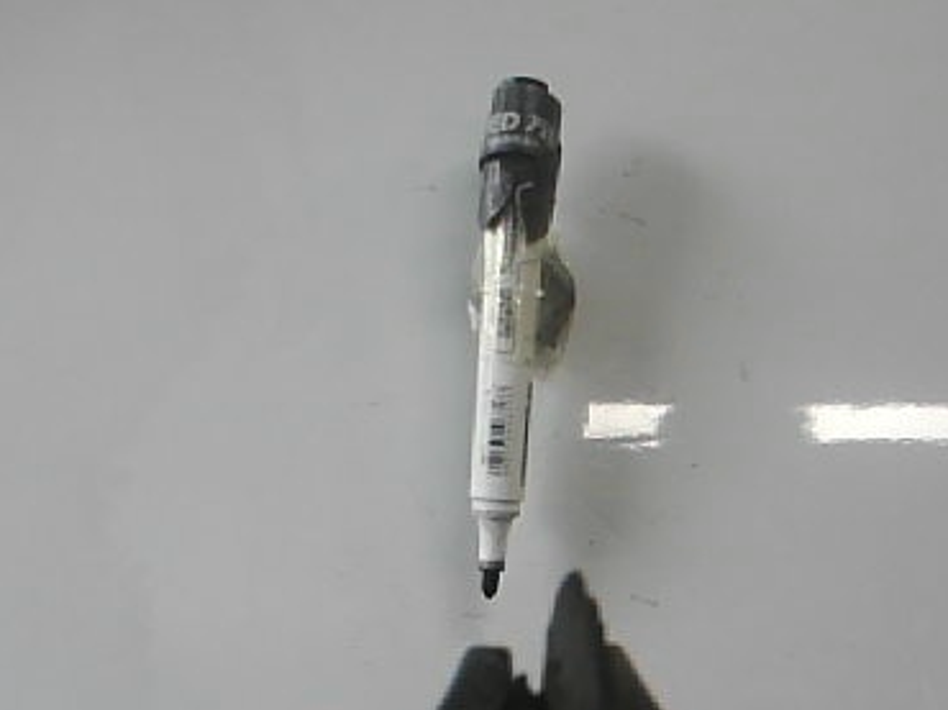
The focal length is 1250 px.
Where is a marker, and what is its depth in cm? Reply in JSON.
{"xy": [523, 280], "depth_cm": 31.7}
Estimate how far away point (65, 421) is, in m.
0.35
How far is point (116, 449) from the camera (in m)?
0.35
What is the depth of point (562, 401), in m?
0.35
